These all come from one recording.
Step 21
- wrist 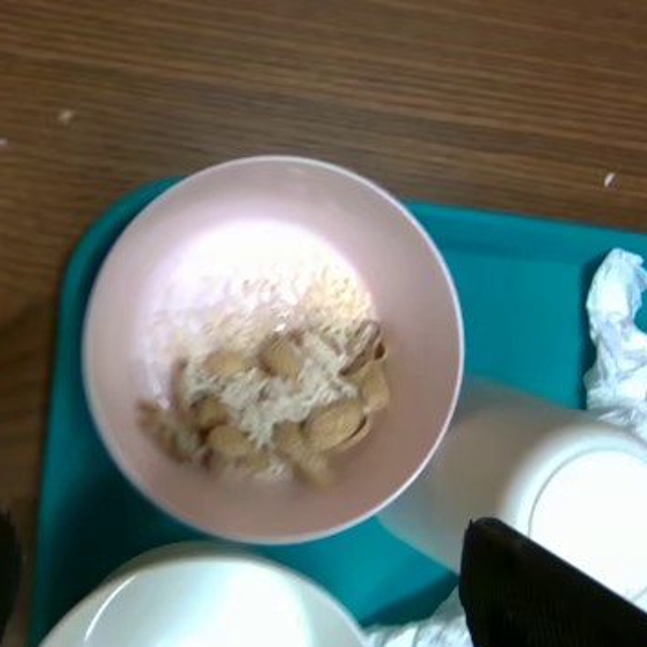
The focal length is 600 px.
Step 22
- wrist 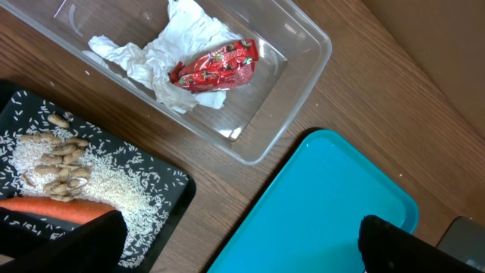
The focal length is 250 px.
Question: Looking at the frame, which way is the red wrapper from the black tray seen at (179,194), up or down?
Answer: Up

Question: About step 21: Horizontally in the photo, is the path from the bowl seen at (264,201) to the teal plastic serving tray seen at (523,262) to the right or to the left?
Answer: Right

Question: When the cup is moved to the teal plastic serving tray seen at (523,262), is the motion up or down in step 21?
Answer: Up

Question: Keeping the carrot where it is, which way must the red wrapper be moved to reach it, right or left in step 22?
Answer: Left

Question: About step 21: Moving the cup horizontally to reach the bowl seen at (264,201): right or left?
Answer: Left

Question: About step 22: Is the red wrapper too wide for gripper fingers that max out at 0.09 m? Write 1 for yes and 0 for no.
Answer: 0

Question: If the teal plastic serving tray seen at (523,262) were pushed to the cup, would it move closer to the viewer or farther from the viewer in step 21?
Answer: Closer

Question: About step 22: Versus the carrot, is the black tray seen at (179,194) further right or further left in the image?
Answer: Right

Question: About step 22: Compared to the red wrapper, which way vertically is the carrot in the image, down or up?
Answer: Down

